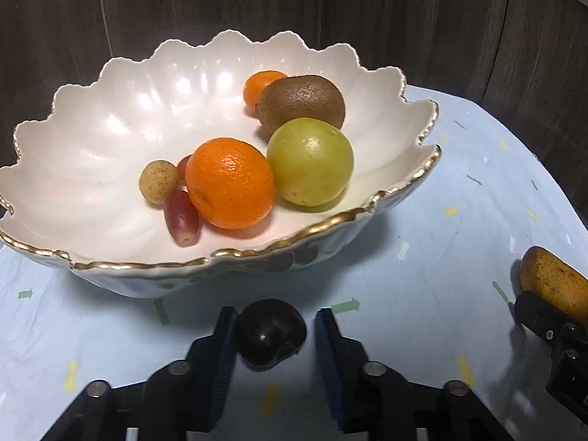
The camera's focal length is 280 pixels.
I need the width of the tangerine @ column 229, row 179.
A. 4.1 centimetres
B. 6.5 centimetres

A

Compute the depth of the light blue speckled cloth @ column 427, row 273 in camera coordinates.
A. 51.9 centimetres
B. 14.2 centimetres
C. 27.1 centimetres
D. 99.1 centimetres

B

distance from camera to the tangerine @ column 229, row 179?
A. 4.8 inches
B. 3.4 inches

A

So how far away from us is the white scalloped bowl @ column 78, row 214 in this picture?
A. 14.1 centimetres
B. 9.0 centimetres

A

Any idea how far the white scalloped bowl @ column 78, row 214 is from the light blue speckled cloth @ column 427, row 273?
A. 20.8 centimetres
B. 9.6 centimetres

A

